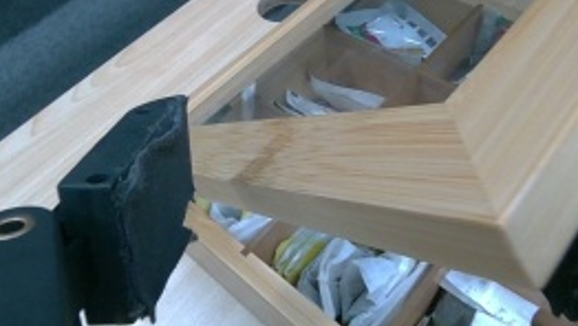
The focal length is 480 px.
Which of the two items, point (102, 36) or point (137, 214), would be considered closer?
point (137, 214)

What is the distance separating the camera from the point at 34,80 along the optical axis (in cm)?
144.0

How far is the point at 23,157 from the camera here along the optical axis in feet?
1.214

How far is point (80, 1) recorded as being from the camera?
1656 millimetres

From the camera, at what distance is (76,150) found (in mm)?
367

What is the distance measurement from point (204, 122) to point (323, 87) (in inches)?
3.25

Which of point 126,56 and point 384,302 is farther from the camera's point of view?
point 126,56

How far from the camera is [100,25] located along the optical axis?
1.559 m

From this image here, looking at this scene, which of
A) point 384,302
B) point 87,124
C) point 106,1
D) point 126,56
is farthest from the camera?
point 106,1

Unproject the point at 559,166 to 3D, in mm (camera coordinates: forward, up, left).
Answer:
(66, 0, -38)

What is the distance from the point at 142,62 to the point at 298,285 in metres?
0.271

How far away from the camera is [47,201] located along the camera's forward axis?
342 mm

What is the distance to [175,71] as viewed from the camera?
0.404 metres

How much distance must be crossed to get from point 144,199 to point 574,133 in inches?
2.74

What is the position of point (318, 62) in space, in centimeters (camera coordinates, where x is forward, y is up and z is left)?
(30.6, 6.5, -1.9)

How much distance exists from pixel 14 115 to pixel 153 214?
148.6 cm

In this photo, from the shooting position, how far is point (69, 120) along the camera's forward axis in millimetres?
386
